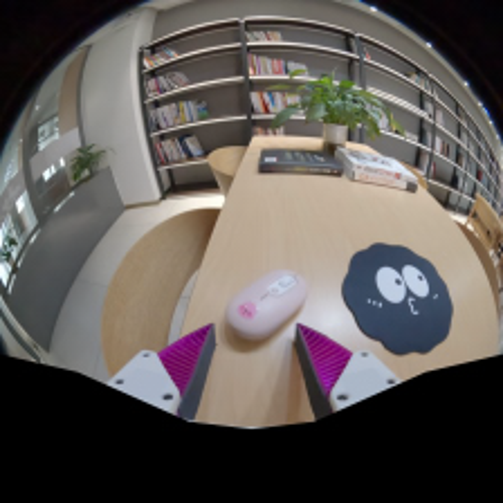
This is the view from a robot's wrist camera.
Set the gripper width for the small pale oval computer mouse: how wide is it? No need to be exact.
Answer: It measures about 2 inches.
Can you estimate how far the small pale oval computer mouse seen at 259,311 is from the leafy green potted plant seen at 342,106? No need to be exact.
Answer: About 25 inches.
What is the distance between the camera and the small pale oval computer mouse? No need to be exact.
Answer: 7 inches or so.
